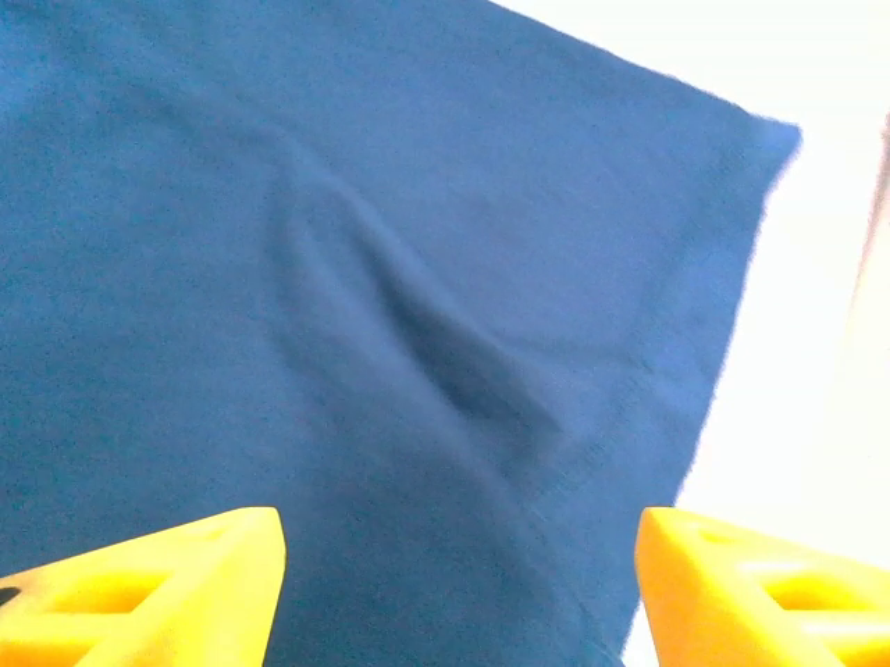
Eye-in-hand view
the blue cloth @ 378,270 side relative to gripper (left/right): Left.
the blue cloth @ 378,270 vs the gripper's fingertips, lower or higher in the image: Higher.
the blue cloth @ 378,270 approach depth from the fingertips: 11.1 cm.
